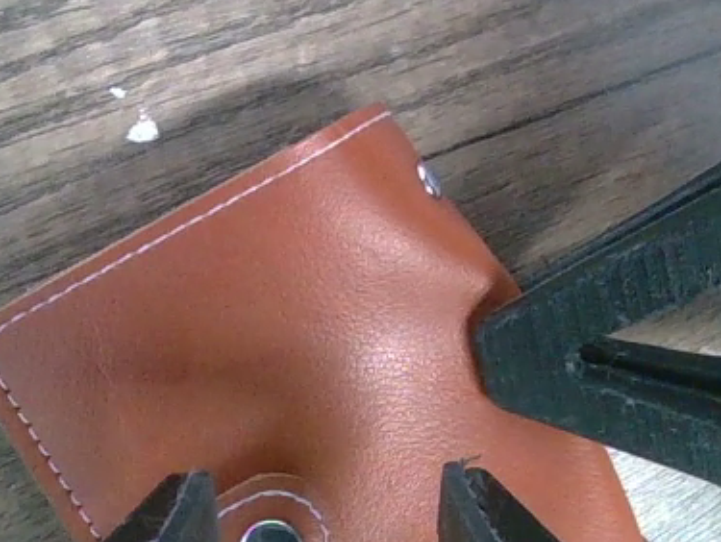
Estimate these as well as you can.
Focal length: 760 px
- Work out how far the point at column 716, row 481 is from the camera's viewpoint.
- About 0.108 meters from the camera.
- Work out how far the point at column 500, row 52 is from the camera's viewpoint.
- About 0.148 meters from the camera.
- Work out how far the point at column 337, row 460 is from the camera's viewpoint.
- About 0.116 meters from the camera.
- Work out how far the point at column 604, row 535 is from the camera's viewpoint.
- About 0.126 meters from the camera.
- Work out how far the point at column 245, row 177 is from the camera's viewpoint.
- About 0.114 meters from the camera.
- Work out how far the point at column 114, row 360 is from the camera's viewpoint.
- About 0.112 meters from the camera.
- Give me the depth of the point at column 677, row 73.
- 0.159 meters from the camera.
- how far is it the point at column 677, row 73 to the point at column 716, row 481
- It comes to 0.089 meters.
